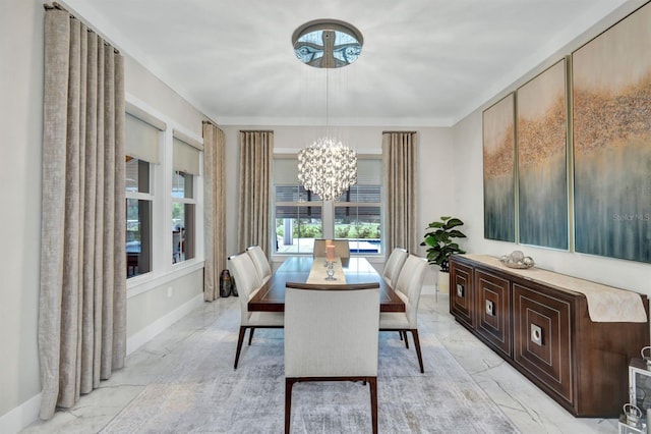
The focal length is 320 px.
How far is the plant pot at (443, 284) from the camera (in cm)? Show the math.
Edges: (443, 271), (443, 294)
True size: about 33.6 cm
Size in pixels = 294 - 271 = 23 px
Depth = focal length * true size / size in pixels = 320 * 33.6 / 23 = 467.5 cm
